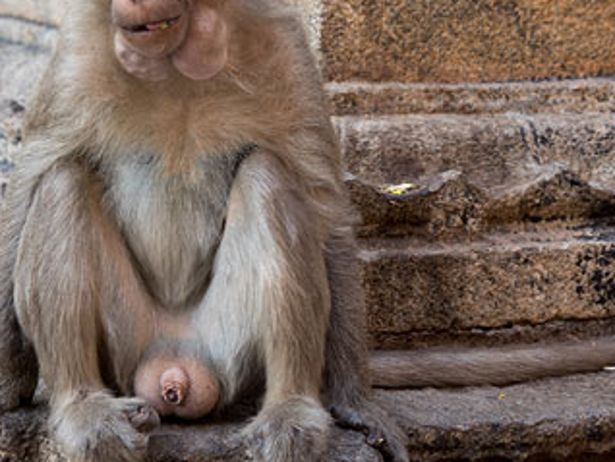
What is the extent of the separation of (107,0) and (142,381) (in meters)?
0.75

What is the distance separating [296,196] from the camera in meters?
2.92

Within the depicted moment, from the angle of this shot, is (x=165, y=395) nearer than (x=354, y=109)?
Yes

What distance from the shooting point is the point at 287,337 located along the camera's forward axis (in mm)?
2852

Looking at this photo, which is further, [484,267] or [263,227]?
[484,267]

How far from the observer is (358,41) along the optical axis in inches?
145

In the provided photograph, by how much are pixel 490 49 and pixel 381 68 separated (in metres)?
0.33

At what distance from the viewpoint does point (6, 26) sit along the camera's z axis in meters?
5.03

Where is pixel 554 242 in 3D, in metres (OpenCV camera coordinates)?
(0.60, 0.03, 3.67)

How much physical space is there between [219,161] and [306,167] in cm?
17

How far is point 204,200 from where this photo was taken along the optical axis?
3.00 metres

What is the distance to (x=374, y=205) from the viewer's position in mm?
3526

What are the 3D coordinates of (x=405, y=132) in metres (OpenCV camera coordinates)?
(0.24, -0.24, 3.65)

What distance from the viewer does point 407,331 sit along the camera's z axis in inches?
140

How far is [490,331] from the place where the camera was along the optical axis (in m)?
3.62

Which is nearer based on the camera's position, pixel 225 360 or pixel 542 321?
pixel 225 360

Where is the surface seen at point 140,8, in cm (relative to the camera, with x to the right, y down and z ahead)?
(-30, -40, 266)

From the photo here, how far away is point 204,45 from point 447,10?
46.0 inches

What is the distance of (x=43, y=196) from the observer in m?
2.91

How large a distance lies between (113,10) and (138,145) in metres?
0.36

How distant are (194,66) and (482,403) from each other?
104cm
